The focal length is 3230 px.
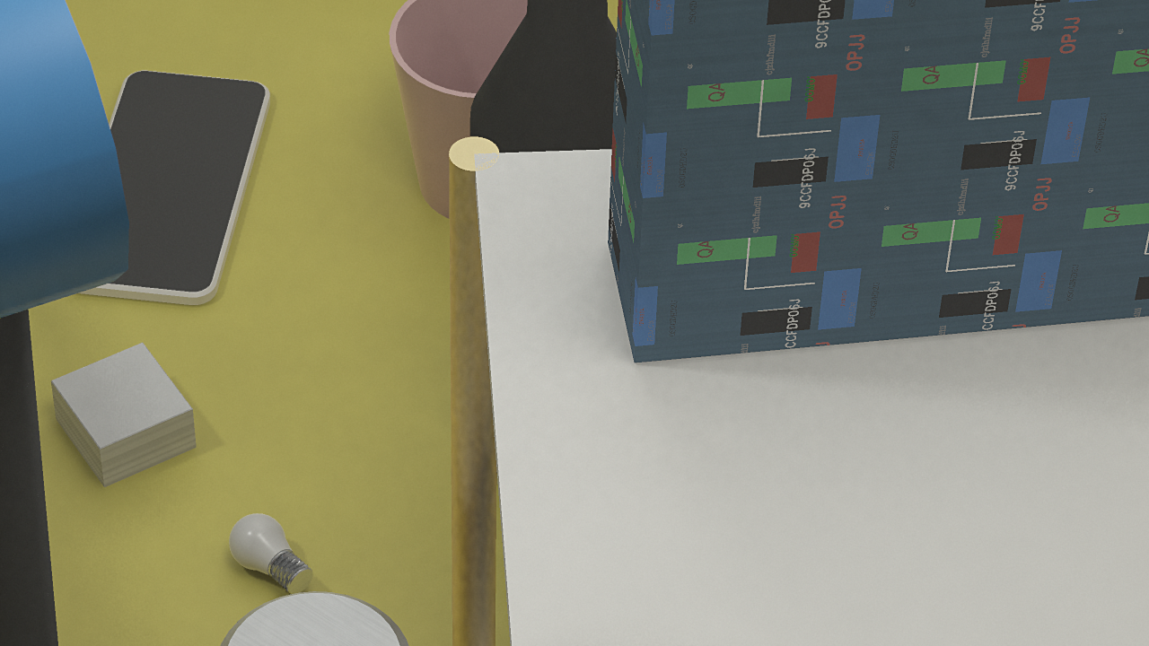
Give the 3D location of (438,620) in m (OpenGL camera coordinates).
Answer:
(-0.057, -0.125, -1.358)

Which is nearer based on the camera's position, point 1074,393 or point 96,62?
point 1074,393

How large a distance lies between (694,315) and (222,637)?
0.388m

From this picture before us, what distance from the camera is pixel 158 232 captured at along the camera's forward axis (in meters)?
1.505

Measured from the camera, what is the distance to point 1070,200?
3.355ft

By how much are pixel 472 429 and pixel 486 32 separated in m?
0.366

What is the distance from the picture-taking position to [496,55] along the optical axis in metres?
1.532

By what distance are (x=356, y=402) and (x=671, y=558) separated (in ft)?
1.549

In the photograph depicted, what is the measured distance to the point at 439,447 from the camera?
1.426 metres

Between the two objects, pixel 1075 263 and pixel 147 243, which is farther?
pixel 147 243

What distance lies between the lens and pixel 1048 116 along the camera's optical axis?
3.262 feet

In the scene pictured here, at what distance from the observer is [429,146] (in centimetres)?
149.2

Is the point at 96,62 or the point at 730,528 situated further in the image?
the point at 96,62

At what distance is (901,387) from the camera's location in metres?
1.043

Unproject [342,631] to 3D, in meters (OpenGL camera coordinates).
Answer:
(-0.087, -0.116, -1.213)

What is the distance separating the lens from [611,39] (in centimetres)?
126.7

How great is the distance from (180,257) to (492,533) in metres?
0.305
